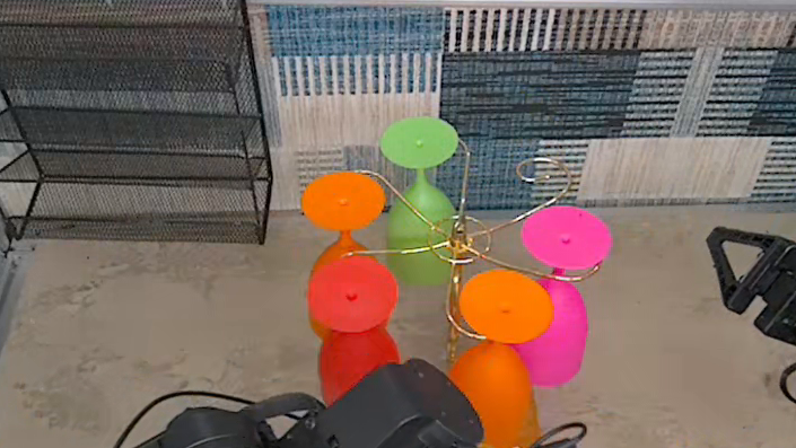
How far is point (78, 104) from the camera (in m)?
1.123
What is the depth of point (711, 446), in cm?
100.0
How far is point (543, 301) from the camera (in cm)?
70.4
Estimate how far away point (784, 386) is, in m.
0.661
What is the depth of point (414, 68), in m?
1.096
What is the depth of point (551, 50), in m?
1.080
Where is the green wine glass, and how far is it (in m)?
(419, 252), 0.773 m
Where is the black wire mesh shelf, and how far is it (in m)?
(99, 113), 1.127 m
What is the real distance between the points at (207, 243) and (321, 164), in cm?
19.6
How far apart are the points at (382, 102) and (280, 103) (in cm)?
13.4
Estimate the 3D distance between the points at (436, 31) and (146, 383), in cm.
56.5
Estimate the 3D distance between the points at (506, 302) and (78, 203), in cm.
77.4
